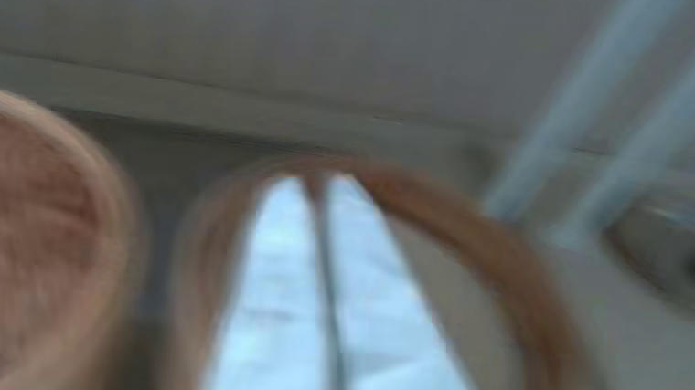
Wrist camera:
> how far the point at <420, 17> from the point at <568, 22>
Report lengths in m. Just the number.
0.178
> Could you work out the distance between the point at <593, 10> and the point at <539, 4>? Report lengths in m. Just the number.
0.067
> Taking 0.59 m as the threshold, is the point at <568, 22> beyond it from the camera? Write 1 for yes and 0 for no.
1
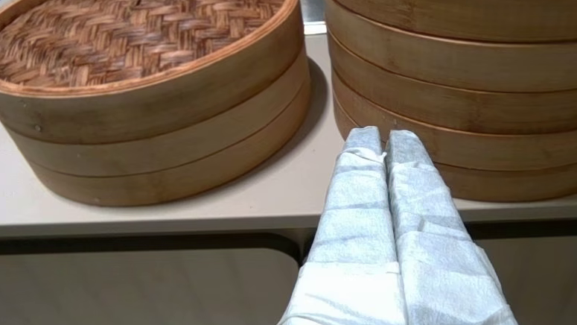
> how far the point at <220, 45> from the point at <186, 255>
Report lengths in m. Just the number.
0.171
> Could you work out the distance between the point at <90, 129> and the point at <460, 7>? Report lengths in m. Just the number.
0.259
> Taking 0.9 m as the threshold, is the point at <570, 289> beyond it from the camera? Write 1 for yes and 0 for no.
0
